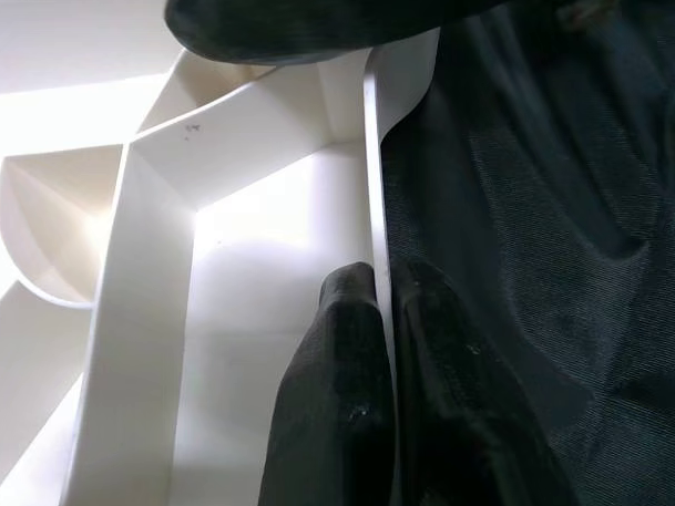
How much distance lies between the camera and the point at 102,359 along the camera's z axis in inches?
4.68

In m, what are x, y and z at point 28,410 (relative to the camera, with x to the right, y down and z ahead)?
(-0.083, 0.042, 0.121)

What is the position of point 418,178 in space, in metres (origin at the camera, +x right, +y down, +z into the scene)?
(0.026, -0.024, 0.144)

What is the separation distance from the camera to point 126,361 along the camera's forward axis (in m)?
0.126

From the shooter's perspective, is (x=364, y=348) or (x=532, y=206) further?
(x=532, y=206)

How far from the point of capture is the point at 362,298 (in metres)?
0.075

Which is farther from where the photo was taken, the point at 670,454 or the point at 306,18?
the point at 670,454

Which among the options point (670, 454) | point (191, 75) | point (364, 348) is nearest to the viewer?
point (364, 348)

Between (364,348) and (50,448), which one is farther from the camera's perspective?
(50,448)

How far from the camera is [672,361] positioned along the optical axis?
0.117m

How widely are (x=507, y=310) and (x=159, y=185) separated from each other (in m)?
0.114

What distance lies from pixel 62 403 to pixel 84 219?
5.5 cm

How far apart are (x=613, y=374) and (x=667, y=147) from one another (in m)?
0.073

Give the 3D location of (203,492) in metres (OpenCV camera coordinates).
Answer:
(-0.034, 0.060, 0.114)

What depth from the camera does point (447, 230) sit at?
136 millimetres

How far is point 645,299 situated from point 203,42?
129 millimetres

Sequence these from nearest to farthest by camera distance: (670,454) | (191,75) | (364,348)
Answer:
(364,348)
(670,454)
(191,75)

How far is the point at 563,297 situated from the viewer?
12.6 centimetres

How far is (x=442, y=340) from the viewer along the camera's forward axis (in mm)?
64

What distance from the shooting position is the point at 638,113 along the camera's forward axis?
138mm

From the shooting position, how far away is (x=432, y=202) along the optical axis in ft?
0.460

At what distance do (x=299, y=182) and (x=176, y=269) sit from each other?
0.051 m

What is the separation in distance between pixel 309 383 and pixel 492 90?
12.7 cm
